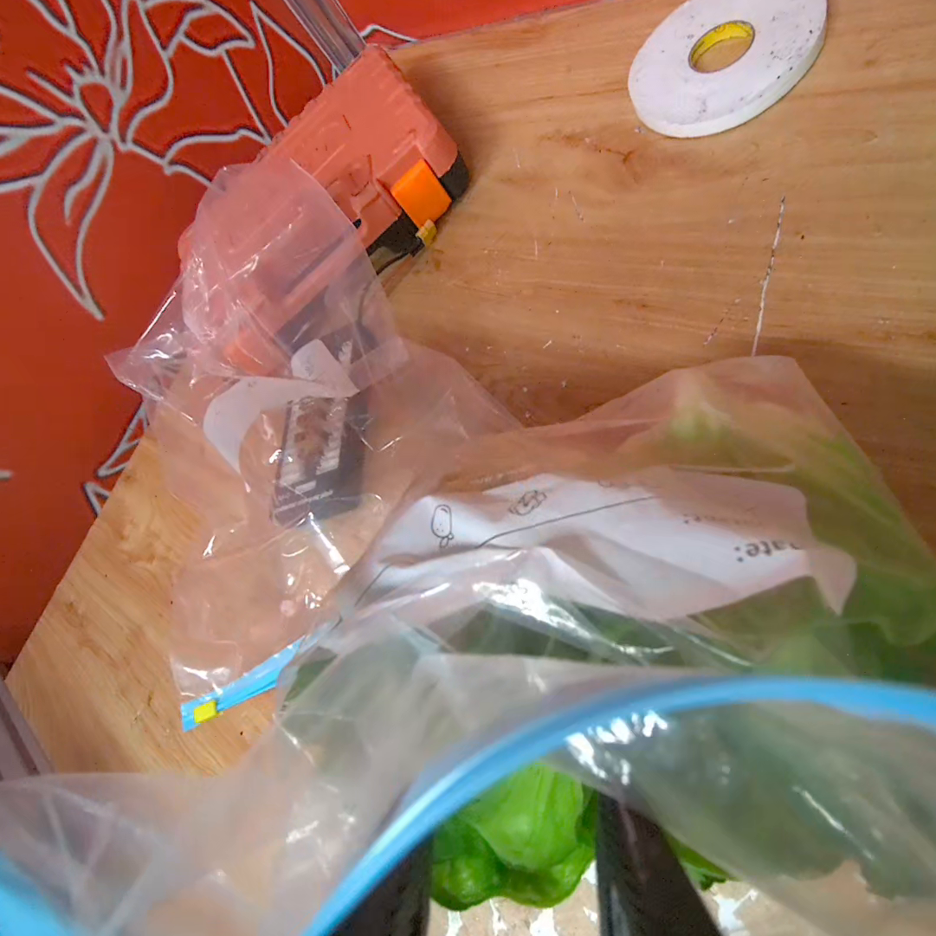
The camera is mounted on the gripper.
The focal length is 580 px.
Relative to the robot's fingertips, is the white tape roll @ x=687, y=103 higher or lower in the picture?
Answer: higher
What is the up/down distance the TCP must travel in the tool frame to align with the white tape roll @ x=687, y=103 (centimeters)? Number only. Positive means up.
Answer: 12.0
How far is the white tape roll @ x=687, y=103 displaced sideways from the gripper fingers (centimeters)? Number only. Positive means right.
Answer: 10.7
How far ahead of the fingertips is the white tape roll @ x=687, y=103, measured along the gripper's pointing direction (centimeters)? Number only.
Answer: 37.8
